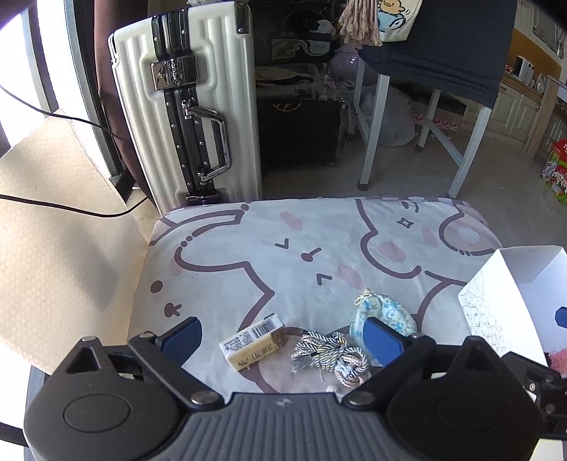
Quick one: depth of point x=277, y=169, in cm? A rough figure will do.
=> 85
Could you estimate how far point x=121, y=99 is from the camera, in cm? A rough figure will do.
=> 32
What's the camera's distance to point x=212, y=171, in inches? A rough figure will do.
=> 18
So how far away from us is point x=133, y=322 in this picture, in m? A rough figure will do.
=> 0.35
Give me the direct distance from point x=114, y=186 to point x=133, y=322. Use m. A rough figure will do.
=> 0.31
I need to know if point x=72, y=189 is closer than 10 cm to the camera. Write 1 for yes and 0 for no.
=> 0
